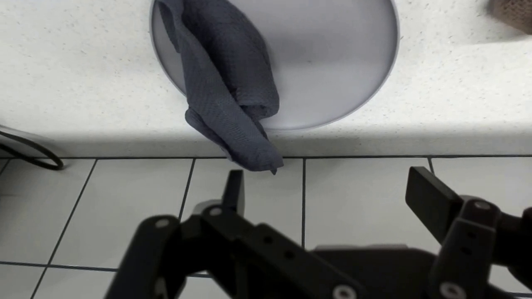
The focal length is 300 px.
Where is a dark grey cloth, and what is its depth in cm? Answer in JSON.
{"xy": [217, 40], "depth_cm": 30.4}
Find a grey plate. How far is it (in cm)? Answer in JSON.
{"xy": [331, 38], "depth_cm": 32.4}
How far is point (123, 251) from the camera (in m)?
0.488
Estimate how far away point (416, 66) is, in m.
0.351
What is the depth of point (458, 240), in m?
0.086
